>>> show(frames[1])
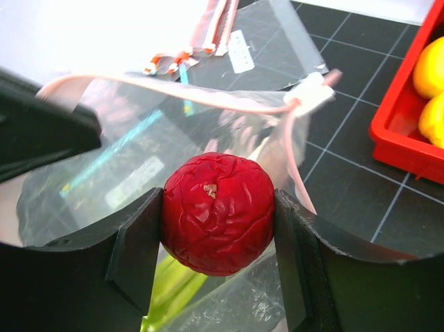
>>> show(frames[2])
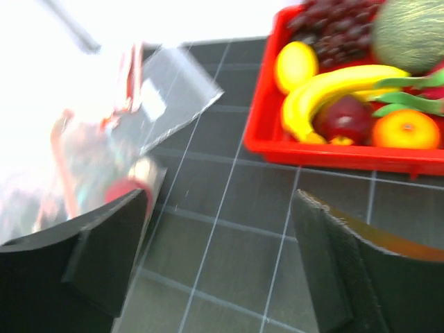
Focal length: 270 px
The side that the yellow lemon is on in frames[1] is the right.
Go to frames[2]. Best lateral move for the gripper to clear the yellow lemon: left.
